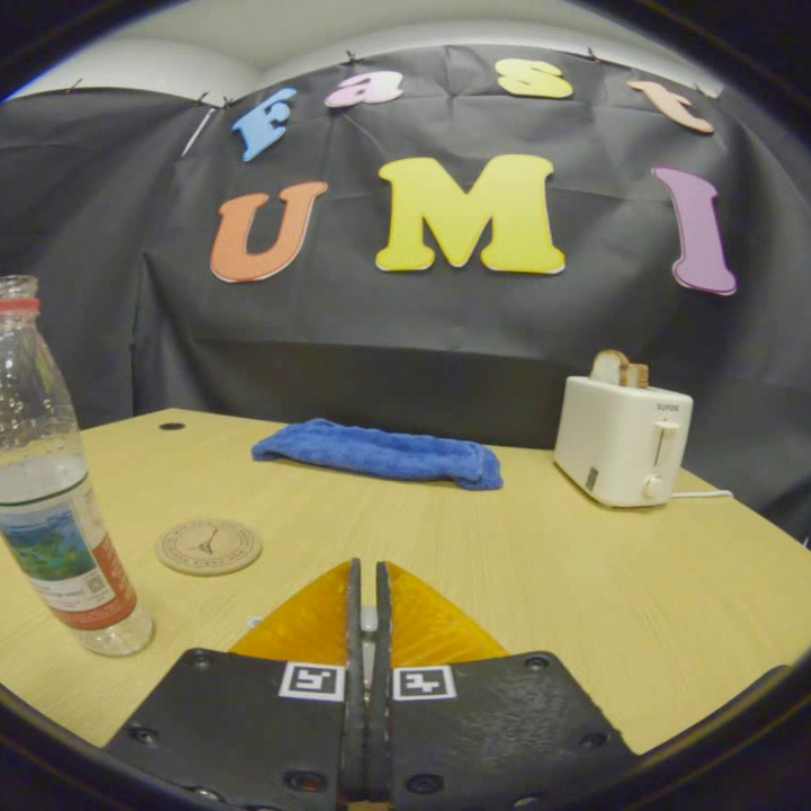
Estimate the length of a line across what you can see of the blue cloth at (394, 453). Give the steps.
Actual size ≈ 35.6 cm
Opposite edges: (269, 436), (499, 468)
Apparent size = sqrt((499 - 269)^2 + (468 - 436)^2) = 232 px
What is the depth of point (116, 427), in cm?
63.9
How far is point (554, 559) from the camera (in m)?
0.265
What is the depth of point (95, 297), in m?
0.778
